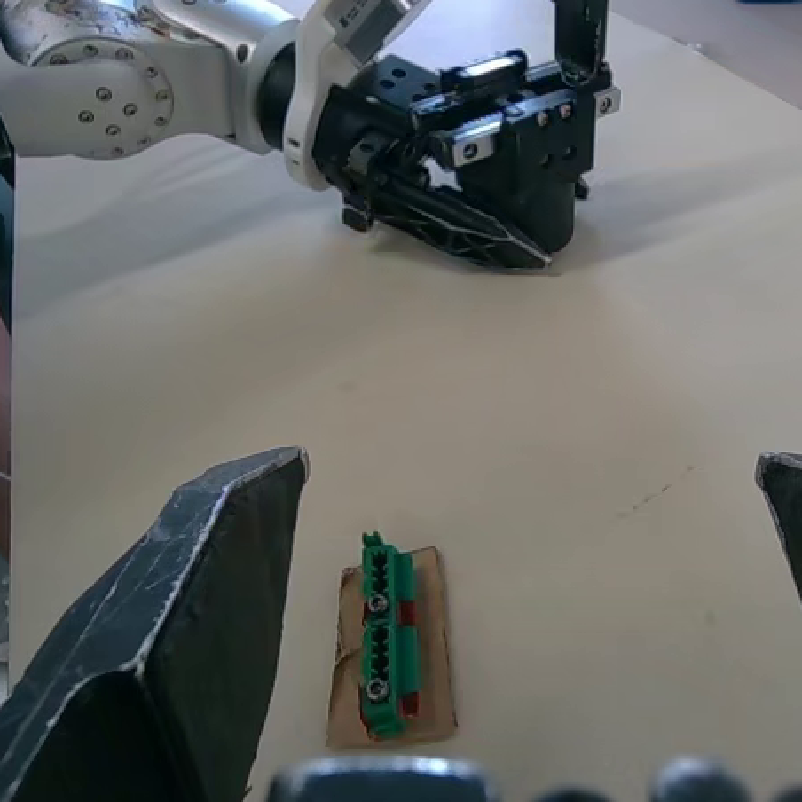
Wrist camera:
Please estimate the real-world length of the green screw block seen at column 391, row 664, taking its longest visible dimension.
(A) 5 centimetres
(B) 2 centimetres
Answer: A
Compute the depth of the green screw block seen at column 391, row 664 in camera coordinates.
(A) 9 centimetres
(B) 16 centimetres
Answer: B
